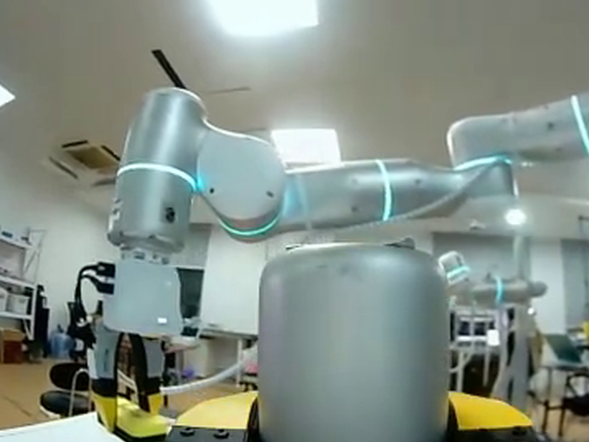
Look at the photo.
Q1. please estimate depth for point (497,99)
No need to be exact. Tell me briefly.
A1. The camera sees point (497,99) at a depth of 2.2 metres.

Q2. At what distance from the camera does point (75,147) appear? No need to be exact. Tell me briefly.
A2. The estimated depth of point (75,147) from the camera is 3.5 metres.

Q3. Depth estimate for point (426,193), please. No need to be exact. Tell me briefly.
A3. Point (426,193) is at a depth of 0.5 metres.

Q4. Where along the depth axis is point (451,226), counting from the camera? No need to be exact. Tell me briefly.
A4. The z-distance from the camera to point (451,226) is 4.9 metres.

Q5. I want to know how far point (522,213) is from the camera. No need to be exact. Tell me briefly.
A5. Point (522,213) is at a depth of 4.0 metres.

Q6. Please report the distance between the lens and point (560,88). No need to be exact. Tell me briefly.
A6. The estimated depth of point (560,88) from the camera is 1.9 metres.

